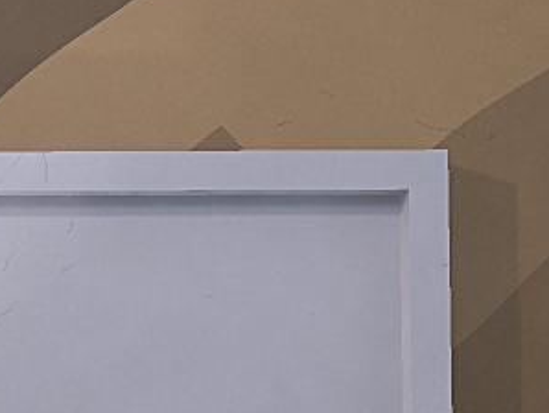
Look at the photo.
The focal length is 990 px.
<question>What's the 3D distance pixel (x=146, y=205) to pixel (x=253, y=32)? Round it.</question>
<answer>4 cm</answer>
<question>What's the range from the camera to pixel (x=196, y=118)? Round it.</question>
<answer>21 cm</answer>
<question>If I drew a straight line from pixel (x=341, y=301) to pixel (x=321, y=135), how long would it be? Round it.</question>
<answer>3 cm</answer>
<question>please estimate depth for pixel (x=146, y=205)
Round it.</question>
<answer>20 cm</answer>
